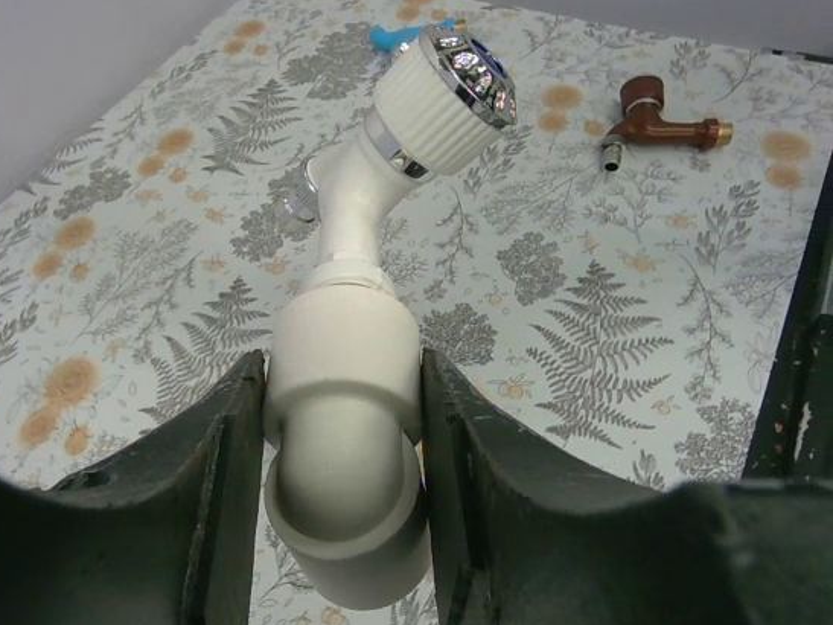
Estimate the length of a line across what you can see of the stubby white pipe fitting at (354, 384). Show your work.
True span ≈ 14.1 cm
Endpoints: (315, 587), (421, 36)
Span in pixels = √((421 - 315)² + (587 - 36)²) = 561 px
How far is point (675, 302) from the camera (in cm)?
45.2
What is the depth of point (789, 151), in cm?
52.3
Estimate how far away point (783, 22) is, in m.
0.624
